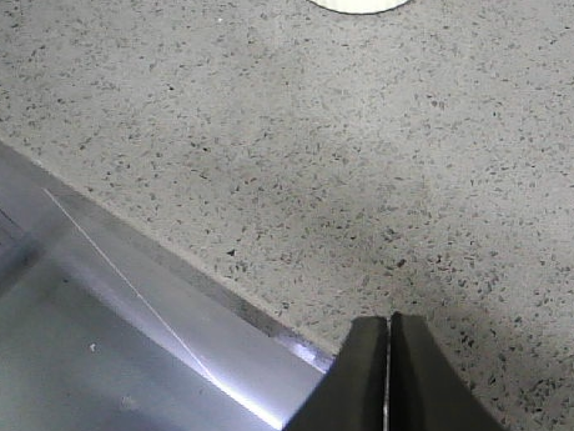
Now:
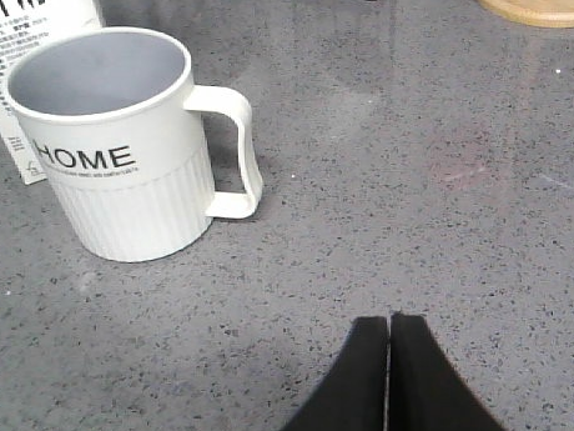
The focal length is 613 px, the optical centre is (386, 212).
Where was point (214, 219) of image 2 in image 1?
out of view
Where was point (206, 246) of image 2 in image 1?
[418, 10]
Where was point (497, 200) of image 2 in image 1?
out of view
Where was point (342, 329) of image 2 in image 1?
[558, 125]
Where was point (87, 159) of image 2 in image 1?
out of view
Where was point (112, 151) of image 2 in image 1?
out of view
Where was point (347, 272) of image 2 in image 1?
[571, 67]
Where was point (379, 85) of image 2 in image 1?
out of view
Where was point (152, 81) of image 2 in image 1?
out of view
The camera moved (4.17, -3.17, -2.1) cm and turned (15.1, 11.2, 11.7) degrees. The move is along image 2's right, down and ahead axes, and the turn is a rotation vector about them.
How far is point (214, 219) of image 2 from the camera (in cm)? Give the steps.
In image 1: out of view, so can't triangulate
Depth ≈ 35.7 cm
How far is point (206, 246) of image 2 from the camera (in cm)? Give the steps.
In image 1: (418, 10)
Lens distortion: small
With the camera's turn undone = (418, 10) rotated by (-15.1, -11.2, -11.7) degrees = (275, 186)
Shift in x = 275 - 206 = 69 px
Pixels from centre = 275 - 386 = -111 px
Depth = (focal length * move right - pixels from centre * move ahead) / shift = (613 * 4.17 - (-111) * (-2.1)) / 69 = (2556.21 - 233.1) / 69 = 2323.11 / 69 = 33.7 cm
